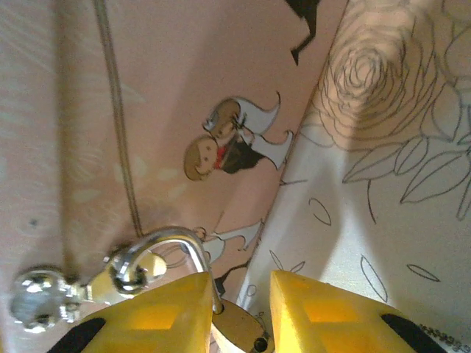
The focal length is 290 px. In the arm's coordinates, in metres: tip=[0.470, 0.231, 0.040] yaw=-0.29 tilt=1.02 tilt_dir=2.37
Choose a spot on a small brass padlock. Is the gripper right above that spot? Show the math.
Small brass padlock: pixel (239, 329)
Going straight down, the gripper lands at: (291, 270)
Error right in the picture ≈ -0.009 m
Error up in the picture ≈ -0.022 m
Picture right, in the arm's axes = (cos(yaw), sin(yaw)) = (cos(-0.29), sin(-0.29)) = (0.958, -0.286)
Picture up, in the arm's axes = (-sin(yaw), cos(yaw)) = (0.286, 0.958)
Move = error right * picture right + error up * picture up = -0.009 * (0.958, -0.286) + (-0.022) * (0.286, 0.958) = (-0.015, -0.019) m
New position = tip + move = (0.470, 0.231) + (-0.015, -0.019) = (0.455, 0.212) m
Length of the move = sqrt((-0.015)^2 + (-0.019)^2) = 0.024 m
Lined up (within 0.02 m)? 0.024 >= 0.02, so no
